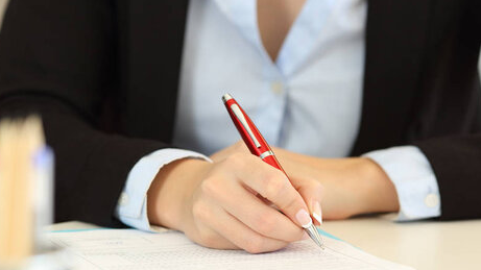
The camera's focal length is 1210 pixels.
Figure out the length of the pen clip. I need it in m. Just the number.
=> 0.040
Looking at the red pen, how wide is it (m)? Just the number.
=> 0.013
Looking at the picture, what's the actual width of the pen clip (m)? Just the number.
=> 0.005
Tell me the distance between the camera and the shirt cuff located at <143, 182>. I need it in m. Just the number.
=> 0.988
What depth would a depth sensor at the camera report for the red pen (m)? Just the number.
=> 0.921
